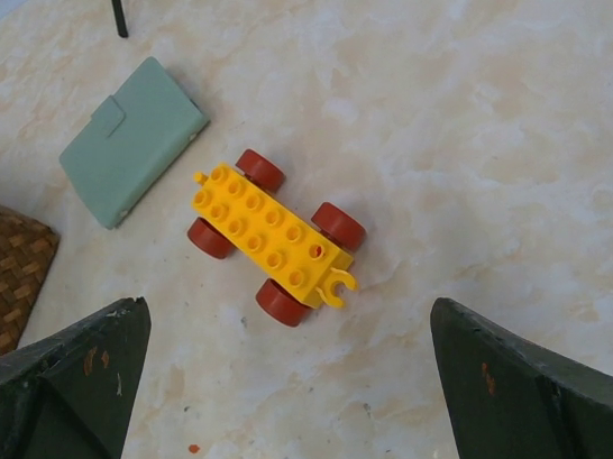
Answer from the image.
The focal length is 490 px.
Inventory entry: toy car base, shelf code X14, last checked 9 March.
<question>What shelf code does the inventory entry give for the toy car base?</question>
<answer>The shelf code is X14.</answer>
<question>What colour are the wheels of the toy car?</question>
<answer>The toy car's wheels are dark red.</answer>
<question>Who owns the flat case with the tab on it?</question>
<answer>I can't tell from the photo who owns the case.</answer>
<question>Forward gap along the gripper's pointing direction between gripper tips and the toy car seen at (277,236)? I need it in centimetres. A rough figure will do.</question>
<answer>Something like 8 cm.</answer>
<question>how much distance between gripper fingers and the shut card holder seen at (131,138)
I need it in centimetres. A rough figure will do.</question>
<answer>Estimated at 23 cm.</answer>
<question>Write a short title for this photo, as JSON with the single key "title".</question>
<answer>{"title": "Toy car and a flat case on a marbled surface"}</answer>
